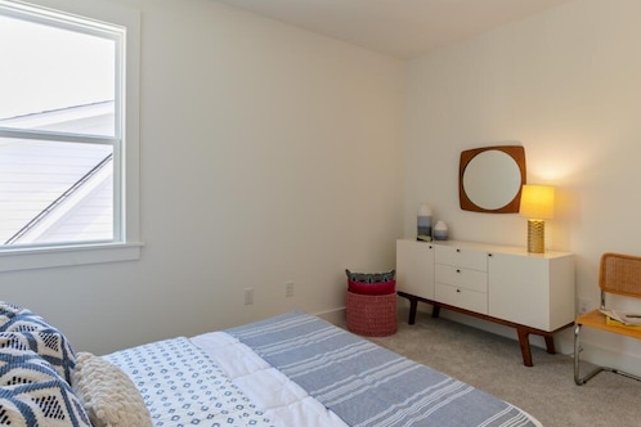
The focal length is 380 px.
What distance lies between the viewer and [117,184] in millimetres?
2436

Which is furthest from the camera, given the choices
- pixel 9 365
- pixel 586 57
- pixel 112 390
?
pixel 586 57

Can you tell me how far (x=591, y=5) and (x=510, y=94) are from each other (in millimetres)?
761

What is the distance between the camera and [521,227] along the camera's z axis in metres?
3.24

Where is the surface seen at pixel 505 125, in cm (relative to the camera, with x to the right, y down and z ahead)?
(155, -75, 331)

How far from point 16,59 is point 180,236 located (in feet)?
4.70

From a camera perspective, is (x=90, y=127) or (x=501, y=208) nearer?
(x=90, y=127)

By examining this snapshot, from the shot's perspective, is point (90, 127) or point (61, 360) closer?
point (61, 360)

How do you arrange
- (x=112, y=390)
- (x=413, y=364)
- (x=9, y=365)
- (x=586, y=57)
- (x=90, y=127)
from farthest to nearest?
(x=586, y=57)
(x=90, y=127)
(x=413, y=364)
(x=112, y=390)
(x=9, y=365)

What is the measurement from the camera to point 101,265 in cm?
236

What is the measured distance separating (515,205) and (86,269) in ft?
10.5

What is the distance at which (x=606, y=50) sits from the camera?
275 cm

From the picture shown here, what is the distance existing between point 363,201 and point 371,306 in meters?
1.02

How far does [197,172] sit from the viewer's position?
2.71m

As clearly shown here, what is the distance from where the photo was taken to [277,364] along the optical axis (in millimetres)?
1609

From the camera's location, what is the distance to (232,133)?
2858 mm

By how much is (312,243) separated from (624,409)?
7.36ft

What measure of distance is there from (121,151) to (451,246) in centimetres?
261

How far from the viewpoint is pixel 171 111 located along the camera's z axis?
8.40 feet

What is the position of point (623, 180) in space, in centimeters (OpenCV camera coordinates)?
(203, -23, 272)

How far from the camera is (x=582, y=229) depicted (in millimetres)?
2924

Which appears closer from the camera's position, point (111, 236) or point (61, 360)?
point (61, 360)

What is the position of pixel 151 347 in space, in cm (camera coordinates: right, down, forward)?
(-76, 60, 171)
